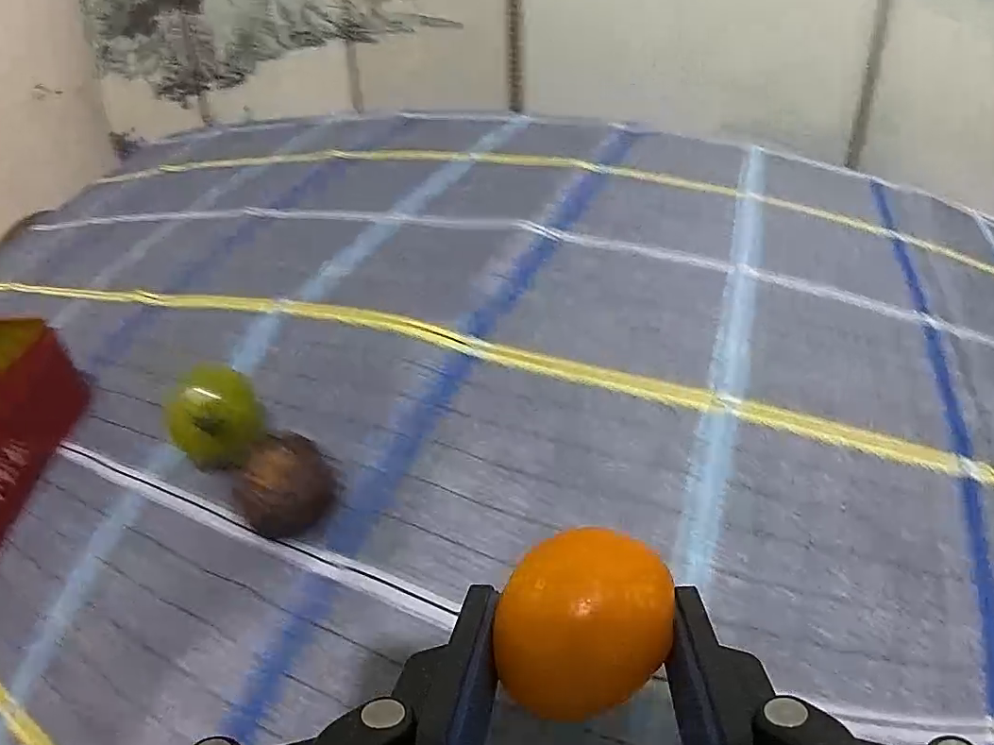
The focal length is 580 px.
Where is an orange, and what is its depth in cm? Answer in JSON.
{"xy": [586, 603], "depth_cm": 9.9}
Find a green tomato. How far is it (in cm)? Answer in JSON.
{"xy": [214, 420], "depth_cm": 17.2}
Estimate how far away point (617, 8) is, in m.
0.609
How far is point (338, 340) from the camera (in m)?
0.236
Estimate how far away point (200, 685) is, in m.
0.134
